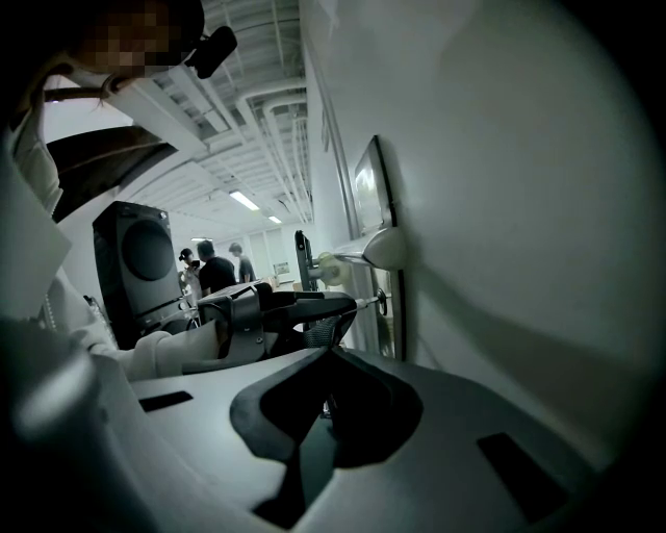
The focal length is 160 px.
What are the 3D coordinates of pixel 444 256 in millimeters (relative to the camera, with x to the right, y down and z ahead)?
(86, -9, 104)

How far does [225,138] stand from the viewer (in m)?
1.128

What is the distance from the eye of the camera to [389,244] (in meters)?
0.074

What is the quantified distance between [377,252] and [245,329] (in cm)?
12.2

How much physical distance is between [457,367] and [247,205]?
3.633 metres

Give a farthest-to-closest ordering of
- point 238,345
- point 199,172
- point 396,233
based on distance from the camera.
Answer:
1. point 199,172
2. point 238,345
3. point 396,233

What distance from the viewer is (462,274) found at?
90mm

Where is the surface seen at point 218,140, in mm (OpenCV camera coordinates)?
(-1144, -1303, 1110)

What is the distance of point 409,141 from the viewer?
0.103 metres

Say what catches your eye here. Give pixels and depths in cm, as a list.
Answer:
- plate (393, 324): 18.8 cm
- key (365, 303): 20.3 cm

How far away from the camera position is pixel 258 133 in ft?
3.731

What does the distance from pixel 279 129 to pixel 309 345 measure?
1843 mm

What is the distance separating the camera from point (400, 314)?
0.182 meters

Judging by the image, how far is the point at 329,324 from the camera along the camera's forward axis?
0.599 ft

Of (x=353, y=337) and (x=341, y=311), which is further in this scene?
(x=353, y=337)

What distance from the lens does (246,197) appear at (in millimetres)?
2594

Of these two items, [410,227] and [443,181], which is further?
[410,227]

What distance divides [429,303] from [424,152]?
0.129m
